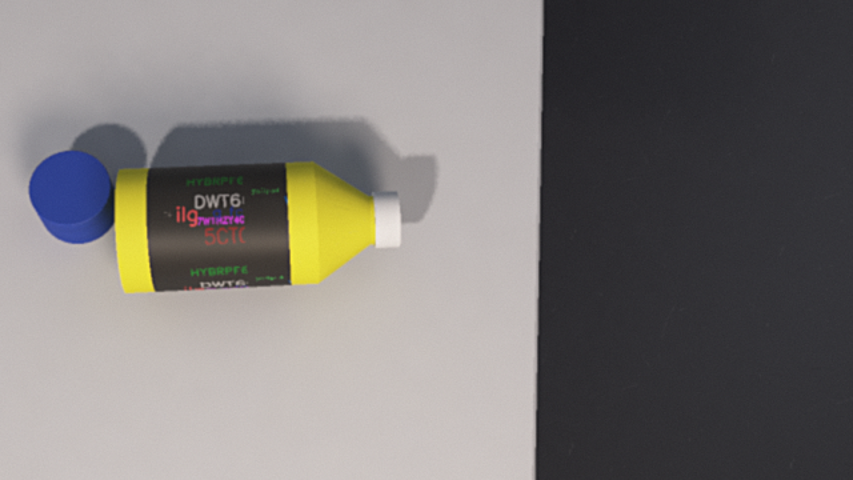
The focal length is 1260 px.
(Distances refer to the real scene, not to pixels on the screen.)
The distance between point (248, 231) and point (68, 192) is 0.10 metres.
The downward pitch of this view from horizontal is 71°.
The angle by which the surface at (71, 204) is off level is 0°.
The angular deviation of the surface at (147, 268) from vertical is 34°.
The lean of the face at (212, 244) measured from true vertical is 55°.
